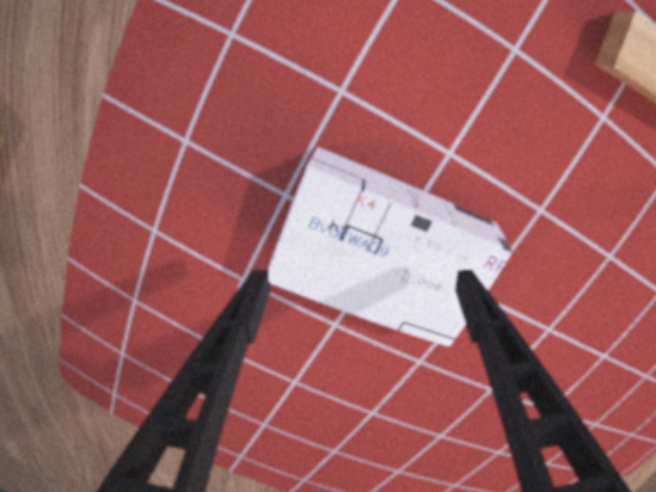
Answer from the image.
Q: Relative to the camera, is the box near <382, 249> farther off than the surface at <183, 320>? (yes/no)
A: No.
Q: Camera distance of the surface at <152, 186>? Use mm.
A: That's 178 mm.
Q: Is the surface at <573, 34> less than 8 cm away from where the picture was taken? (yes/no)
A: No.
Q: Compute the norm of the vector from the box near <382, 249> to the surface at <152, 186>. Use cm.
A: Somewhere around 10.7 cm.
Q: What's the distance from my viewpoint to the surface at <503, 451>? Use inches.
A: The camera is 9.5 in from the surface at <503, 451>.
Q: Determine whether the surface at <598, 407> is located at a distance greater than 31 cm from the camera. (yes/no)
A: No.
